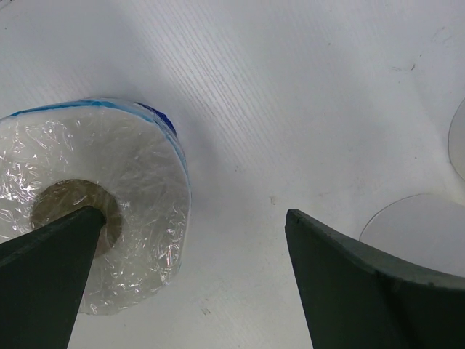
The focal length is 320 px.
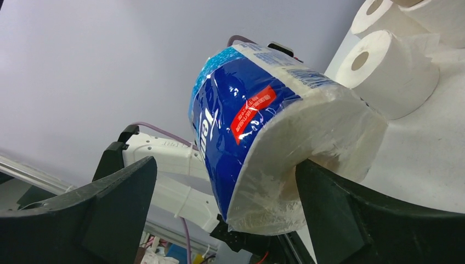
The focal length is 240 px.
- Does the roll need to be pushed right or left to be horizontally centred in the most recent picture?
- left
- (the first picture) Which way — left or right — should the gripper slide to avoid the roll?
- right
